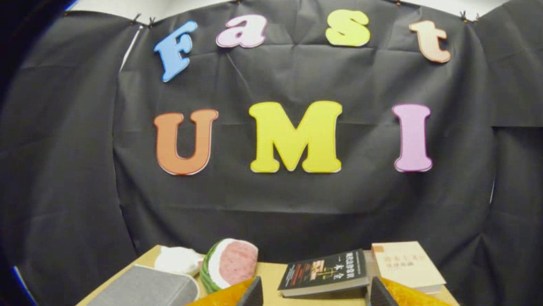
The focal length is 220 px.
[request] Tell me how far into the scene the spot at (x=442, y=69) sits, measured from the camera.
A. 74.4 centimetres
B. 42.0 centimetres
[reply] A.
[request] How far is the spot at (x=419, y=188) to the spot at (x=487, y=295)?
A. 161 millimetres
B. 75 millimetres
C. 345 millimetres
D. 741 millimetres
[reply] D.
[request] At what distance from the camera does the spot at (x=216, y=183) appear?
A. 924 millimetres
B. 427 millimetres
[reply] A.
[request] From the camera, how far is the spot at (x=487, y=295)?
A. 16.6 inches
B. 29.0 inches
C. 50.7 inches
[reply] A.
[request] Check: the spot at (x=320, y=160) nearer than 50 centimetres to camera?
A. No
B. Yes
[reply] A.
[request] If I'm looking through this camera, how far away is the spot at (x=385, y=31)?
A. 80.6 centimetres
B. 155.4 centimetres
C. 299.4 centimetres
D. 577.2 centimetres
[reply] A.
